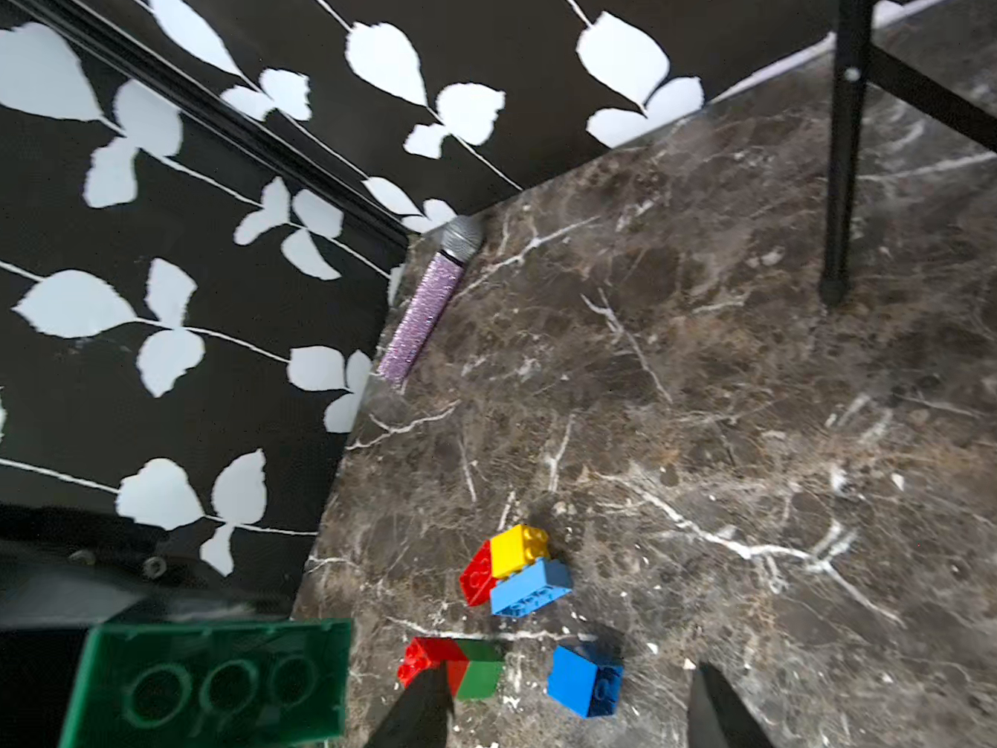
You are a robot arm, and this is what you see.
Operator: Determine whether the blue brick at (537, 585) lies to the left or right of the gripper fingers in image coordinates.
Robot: left
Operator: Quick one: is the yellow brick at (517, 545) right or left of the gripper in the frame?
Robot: left
